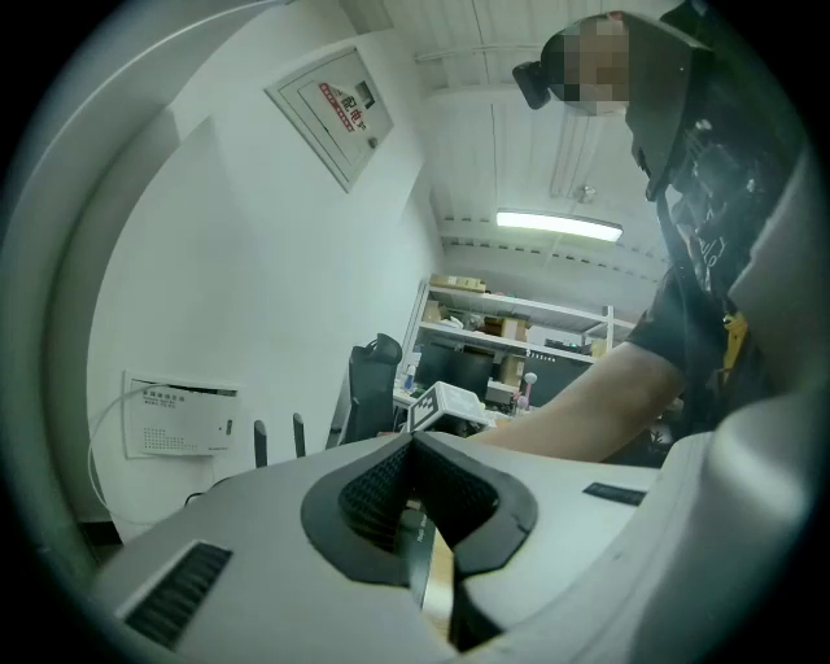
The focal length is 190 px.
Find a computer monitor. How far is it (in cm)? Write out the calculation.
Location: (462, 370)
Endpoints: (419, 363), (488, 378)
Apparent size = sqrt((488 - 419)**2 + (378 - 363)**2) = 71 px
Real size ~ 59.3 cm
Depth = focal length * real size / apparent size = 190 * 59.3 / 71 = 158.7 cm
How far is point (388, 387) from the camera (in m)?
1.297
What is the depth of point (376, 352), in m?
1.095
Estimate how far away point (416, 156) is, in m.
1.046
